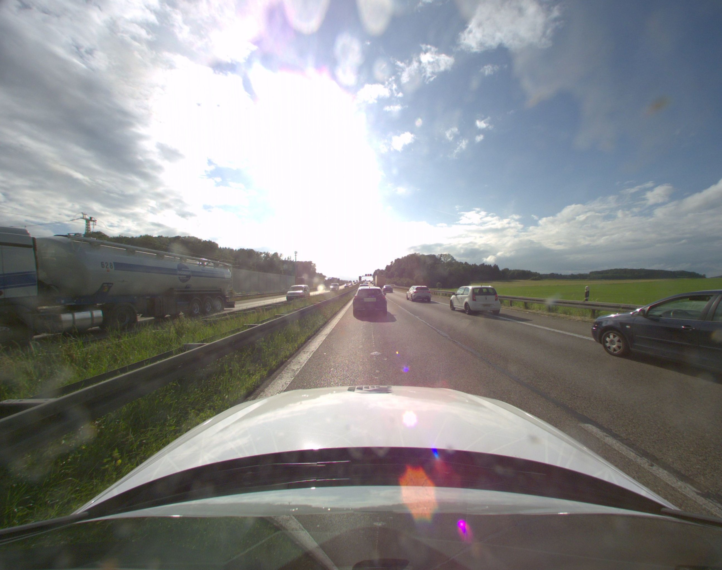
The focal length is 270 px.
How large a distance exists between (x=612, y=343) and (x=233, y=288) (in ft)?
75.9

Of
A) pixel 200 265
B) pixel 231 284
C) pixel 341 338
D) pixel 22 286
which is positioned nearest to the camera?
pixel 341 338

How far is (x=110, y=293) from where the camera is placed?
1190cm

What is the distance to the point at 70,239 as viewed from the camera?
32.3 ft

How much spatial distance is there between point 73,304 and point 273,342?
9321 mm

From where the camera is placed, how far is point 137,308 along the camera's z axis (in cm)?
1262

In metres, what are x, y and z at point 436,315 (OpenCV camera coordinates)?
(3.50, 1.58, 13.48)

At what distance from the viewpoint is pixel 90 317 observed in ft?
34.5

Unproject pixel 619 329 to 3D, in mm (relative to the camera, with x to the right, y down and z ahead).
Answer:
(5248, 947, 5593)

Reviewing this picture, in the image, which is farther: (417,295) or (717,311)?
(417,295)

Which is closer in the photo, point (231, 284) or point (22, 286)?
point (22, 286)

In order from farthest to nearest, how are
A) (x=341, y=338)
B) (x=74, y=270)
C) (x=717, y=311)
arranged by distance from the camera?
1. (x=74, y=270)
2. (x=341, y=338)
3. (x=717, y=311)

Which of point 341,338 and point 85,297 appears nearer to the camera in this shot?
point 341,338

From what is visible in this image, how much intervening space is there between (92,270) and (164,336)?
960 cm

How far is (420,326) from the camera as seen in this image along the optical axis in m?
9.83

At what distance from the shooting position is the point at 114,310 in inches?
451

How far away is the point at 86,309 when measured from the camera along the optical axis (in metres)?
10.4

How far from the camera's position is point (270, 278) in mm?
70469

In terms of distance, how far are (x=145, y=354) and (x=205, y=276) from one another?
16.3m

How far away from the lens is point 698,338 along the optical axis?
4278mm

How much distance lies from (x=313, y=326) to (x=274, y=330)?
2662mm

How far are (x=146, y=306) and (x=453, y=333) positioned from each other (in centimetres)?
1392

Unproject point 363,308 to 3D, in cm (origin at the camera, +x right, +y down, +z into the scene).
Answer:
(-11, 124, 1327)
